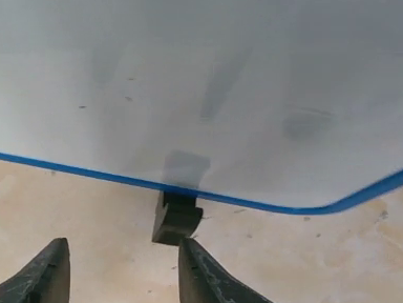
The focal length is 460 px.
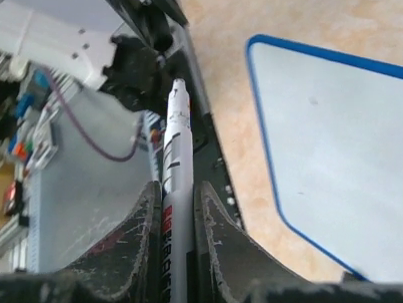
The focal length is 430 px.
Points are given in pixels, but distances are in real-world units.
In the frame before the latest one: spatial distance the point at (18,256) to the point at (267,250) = 4.6 in
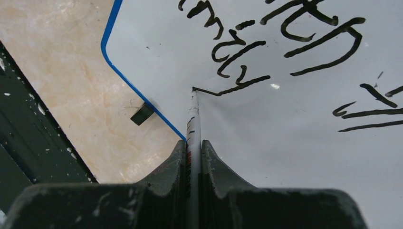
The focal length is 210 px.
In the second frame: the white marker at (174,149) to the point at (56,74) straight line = 39.8 in
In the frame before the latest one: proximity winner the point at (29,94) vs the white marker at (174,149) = the white marker at (174,149)
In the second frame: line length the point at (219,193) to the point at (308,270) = 6.3 in
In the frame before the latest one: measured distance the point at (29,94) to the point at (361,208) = 37.1 in
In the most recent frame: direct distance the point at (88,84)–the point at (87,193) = 9.7 in
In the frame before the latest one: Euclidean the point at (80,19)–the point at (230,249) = 34.3 in
